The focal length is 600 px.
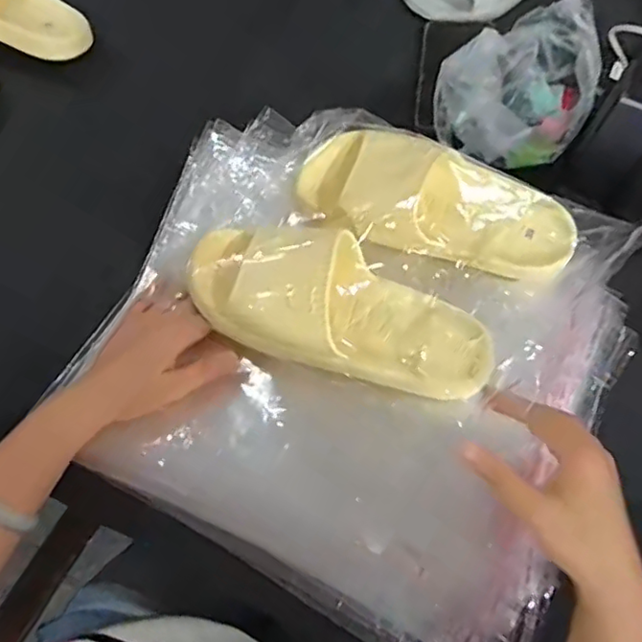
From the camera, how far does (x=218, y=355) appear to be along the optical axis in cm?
50.0

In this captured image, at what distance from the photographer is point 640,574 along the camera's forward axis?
0.353 metres

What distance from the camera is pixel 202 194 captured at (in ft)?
1.788

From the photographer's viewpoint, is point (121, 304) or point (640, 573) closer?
point (640, 573)

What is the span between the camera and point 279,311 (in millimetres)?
467

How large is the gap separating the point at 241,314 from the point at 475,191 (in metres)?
0.225

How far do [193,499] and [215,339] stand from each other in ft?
0.421

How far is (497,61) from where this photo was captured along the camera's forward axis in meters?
0.600

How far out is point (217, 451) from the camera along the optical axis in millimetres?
475

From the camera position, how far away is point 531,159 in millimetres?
608

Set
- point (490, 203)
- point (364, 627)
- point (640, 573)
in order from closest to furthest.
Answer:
point (640, 573) → point (364, 627) → point (490, 203)

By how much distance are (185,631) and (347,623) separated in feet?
0.418

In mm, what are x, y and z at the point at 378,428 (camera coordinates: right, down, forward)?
(44, 83, 462)

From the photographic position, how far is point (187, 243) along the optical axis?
547 mm

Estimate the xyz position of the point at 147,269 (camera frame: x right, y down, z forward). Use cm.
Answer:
(-15.7, -4.6, 54.3)

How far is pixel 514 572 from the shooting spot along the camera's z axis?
0.423 metres

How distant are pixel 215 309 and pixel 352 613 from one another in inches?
10.05

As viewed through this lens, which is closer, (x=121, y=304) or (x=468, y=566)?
(x=468, y=566)

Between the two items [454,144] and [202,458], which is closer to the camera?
[202,458]

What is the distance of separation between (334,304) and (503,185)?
192mm

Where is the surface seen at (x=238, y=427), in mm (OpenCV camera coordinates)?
(-66, 85, 482)

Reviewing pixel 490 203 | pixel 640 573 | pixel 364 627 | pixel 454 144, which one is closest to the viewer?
pixel 640 573

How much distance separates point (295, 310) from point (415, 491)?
0.163 m
